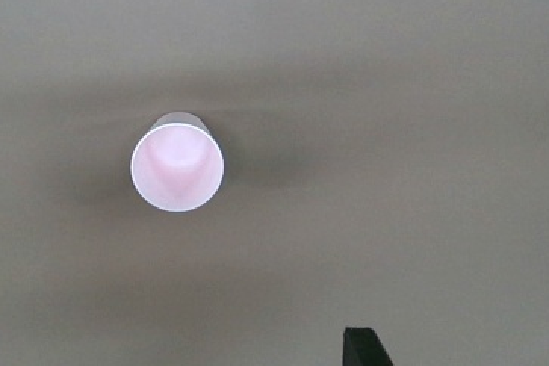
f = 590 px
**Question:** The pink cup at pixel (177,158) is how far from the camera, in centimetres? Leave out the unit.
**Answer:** 50.3

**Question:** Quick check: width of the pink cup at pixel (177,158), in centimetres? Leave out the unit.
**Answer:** 7.6

